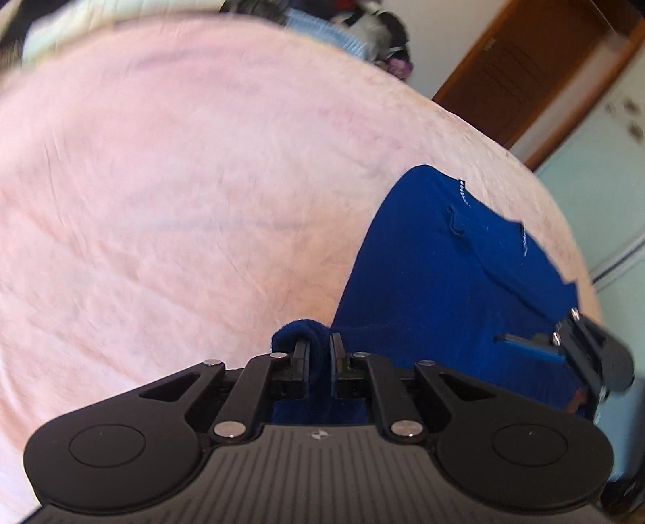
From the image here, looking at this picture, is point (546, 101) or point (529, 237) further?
point (546, 101)

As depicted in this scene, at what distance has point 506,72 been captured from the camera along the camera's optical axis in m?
1.687

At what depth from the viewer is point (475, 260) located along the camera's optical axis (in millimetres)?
330

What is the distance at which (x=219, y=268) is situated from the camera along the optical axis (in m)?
0.197

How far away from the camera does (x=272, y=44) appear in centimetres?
45.6

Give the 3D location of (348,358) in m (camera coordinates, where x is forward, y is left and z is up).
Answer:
(0.105, -0.010, -0.033)

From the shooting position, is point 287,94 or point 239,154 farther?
point 287,94

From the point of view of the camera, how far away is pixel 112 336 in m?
0.142

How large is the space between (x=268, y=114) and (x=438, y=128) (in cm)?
42.3

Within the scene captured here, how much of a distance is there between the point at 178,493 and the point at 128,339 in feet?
0.456

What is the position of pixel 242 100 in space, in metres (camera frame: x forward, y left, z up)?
(0.314, 0.092, 0.200)

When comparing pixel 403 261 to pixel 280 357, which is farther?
pixel 403 261

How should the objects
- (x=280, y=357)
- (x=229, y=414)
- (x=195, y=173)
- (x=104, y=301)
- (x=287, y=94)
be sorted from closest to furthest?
(x=229, y=414), (x=280, y=357), (x=104, y=301), (x=195, y=173), (x=287, y=94)

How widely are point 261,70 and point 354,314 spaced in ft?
1.263

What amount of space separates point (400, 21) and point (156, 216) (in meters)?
2.319

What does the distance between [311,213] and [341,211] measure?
1.28 inches

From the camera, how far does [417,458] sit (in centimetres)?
4.9

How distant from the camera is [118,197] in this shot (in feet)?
0.606

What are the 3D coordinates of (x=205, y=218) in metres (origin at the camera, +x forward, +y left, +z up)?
(0.211, 0.085, 0.036)

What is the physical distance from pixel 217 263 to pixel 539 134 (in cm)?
288.0

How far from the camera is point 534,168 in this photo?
1.299 m

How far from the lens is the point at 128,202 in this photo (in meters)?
0.187

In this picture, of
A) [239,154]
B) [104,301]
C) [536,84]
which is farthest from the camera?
[536,84]
